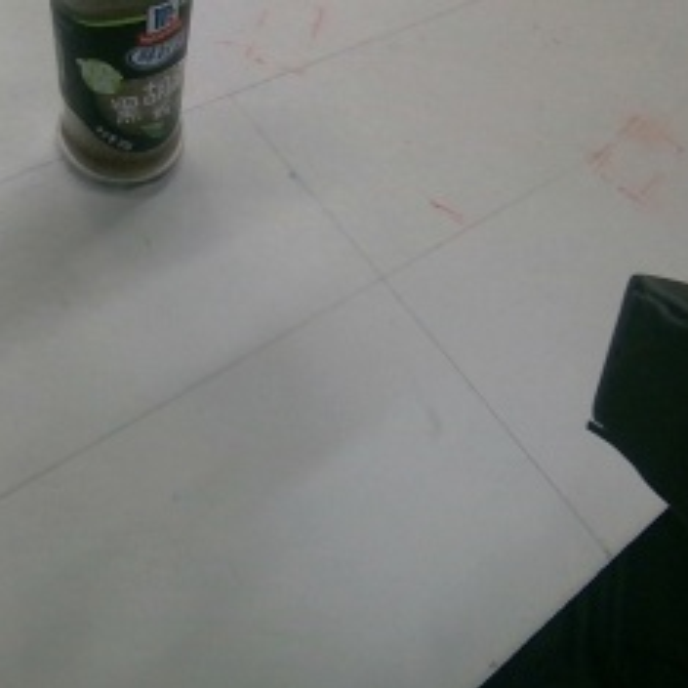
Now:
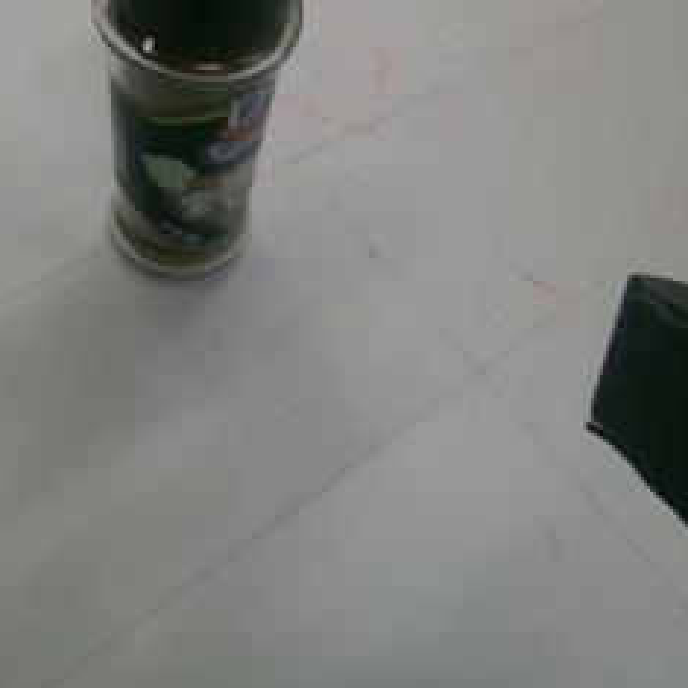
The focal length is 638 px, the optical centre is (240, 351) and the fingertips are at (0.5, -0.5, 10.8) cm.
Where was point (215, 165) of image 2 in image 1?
[139, 70]
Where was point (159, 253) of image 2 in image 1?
[99, 162]
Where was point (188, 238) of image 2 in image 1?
[122, 144]
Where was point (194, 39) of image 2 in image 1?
out of view
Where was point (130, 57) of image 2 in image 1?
out of view
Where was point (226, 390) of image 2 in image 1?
[154, 282]
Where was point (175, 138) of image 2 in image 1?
[102, 42]
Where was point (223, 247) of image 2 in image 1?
[158, 159]
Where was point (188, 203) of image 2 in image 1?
[118, 107]
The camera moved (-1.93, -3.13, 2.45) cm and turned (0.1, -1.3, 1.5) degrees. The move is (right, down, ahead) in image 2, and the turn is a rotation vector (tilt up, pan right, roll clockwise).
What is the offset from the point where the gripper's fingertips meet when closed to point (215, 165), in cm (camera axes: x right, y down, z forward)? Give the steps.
In image 1: (139, 70)
Lens distortion: small
With the camera's turn undone = (139, 70) rotated by (-0.1, 1.3, -1.5) degrees = (147, 75)
Disparity in y = 75 - 165 = -90 px
Pixels from centre = 75 - 351 = -276 px
Depth = (focal length * move down - pixels from centre * move ahead) / disparity = (638 * (-3.13) - (-276) * 2.45) / (-90) = (-1996.94 - (-676.2)) / (-90) = -1320.74 / (-90) = 14.7 cm
Right of the camera = (x - centre x) * depth / focal length = (215 - 240) * 14.7 / 638 = -0.6 cm
Down from the camera = (y - centre y) * depth / focal length = (165 - 351) * 14.7 / 638 = -4.3 cm
From the fingertips = (right, down, depth) - fingertips = (-0.6, -4.3, 14.7) - (0.5, -0.5, 10.8) = (-1.1, -3.8, 3.9) cm
Between the fingers? no
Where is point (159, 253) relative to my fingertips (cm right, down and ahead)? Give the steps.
In image 1: (99, 162)
Lens distortion: small
With the camera's turn undone = (99, 162) rotated by (-0.1, 1.3, -1.5) degrees = (109, 168)
Disparity in y = 168 - 253 = -85 px
Pixels from centre = 168 - 351 = -183 px
Depth = (focal length * move down - pixels from centre * move ahead) / disparity = (638 * (-3.13) - (-183) * 2.45) / (-85) = (-1996.94 - (-448.35)) / (-85) = -1548.59 / (-85) = 18.2 cm
Right of the camera = (x - centre x) * depth / focal length = (159 - 240) * 18.2 / 638 = -2.3 cm
Down from the camera = (y - centre y) * depth / focal length = (253 - 351) * 18.2 / 638 = -2.8 cm
From the fingertips = (right, down, depth) - fingertips = (-2.3, -2.8, 18.2) - (0.5, -0.5, 10.8) = (-2.8, -2.3, 7.4) cm
Between the fingers? no
